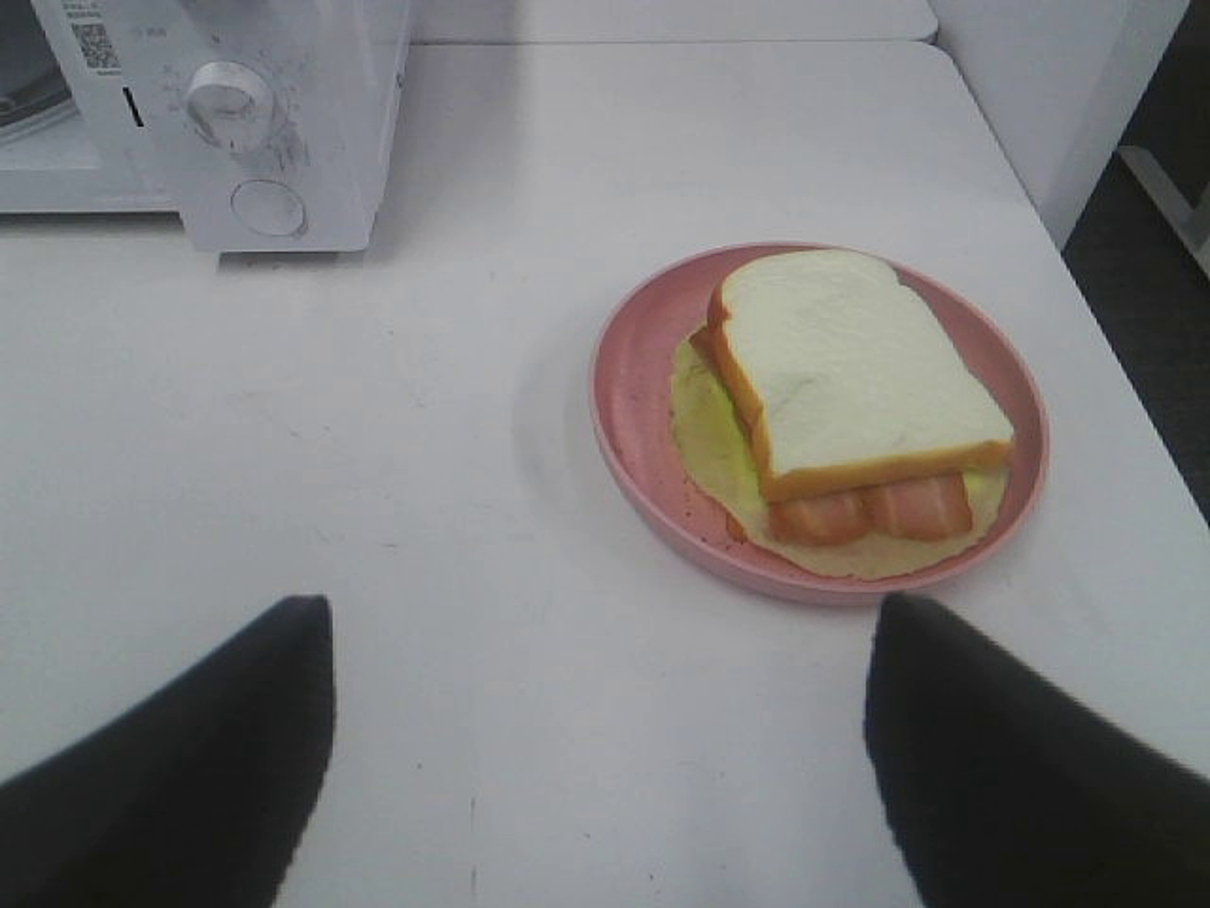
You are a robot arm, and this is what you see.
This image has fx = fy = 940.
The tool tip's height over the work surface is 24.2 cm.
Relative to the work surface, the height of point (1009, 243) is 0.0 cm.
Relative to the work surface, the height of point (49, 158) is 7.3 cm.
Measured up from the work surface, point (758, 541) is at 1.5 cm.
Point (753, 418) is 4.1 cm above the work surface.
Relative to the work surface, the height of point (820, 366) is 5.1 cm.
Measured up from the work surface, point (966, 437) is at 5.0 cm.
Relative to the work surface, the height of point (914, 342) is 5.1 cm.
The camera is 35.5 cm above the work surface.
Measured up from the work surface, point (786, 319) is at 5.1 cm.
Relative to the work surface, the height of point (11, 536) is 0.0 cm.
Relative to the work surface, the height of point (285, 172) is 6.8 cm.
